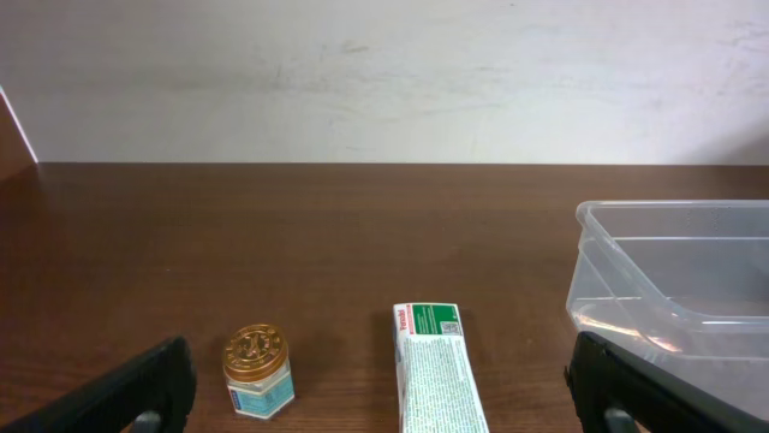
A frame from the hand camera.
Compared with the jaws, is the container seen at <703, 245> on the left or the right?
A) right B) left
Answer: A)
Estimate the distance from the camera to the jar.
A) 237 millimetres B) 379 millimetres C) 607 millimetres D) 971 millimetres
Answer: A)
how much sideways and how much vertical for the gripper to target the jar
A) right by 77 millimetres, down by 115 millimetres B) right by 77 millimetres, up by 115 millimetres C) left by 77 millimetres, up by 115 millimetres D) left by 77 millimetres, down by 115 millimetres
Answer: D)
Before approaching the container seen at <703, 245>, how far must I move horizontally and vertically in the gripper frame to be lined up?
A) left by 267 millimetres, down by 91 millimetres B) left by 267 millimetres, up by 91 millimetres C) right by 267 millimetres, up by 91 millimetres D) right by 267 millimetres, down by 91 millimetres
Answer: D)
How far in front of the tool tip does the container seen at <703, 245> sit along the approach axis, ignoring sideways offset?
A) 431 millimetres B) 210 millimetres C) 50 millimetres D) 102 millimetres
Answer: B)
